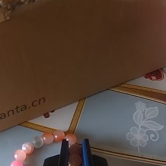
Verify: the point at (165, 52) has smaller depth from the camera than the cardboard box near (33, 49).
Nope.

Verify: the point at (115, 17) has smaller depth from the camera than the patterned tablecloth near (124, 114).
Yep.

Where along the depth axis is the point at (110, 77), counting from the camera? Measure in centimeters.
~16.1 cm.

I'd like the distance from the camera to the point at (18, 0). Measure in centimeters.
~6.8 cm.

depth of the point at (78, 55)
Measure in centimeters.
~11.9 cm.

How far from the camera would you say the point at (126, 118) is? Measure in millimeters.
~150 mm.

